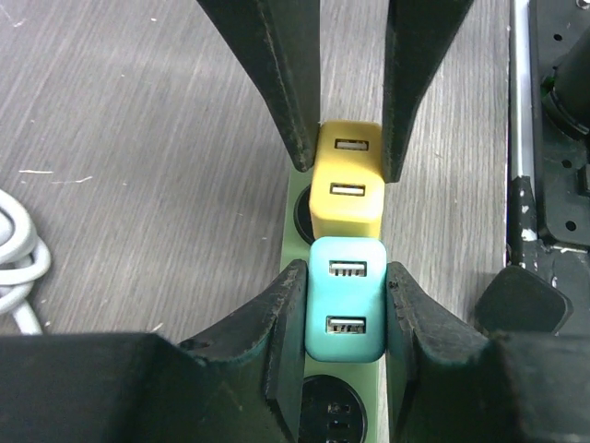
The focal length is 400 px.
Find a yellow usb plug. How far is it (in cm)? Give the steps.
Pixel: (348, 185)
Edges: (312, 179), (383, 179)
Size in the image = 383 - 312 = 71 px
Physical size: about 2.4 cm
Distance = focal length * physical size / size in the image = 400 * 2.4 / 71 = 13.5 cm
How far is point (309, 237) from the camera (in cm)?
17.7
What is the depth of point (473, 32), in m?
0.280
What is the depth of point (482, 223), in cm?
22.9
